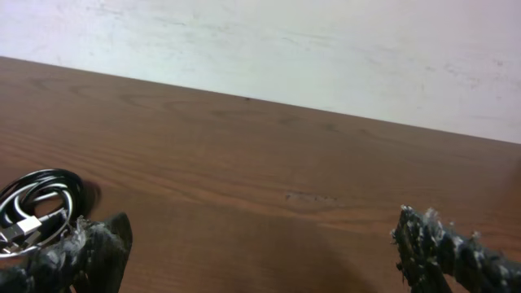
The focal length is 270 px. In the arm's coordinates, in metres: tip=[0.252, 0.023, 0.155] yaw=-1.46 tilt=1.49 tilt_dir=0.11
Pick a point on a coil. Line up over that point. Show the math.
Coil: pixel (37, 204)
Spot straight below the gripper: below the image
Gap right in the image ≈ -0.230 m
Gap up in the image ≈ 0.148 m
Image right, in the arm's axes = (cos(yaw), sin(yaw)) = (cos(-1.46), sin(-1.46)) = (0.111, -0.994)
Image up, in the arm's axes = (-sin(yaw), cos(yaw)) = (0.994, 0.111)
Move = gap right · image right + gap up · image up = -0.230 · (0.111, -0.994) + 0.148 · (0.994, 0.111) = (0.122, 0.245) m
Goal = tip + move = (0.252, 0.023) + (0.122, 0.245) = (0.374, 0.268) m
Distance to move = √(0.122² + 0.245²) = 0.274 m
Lined up to begin with (within 0.02 m)? 0.274 ≥ 0.02, so no
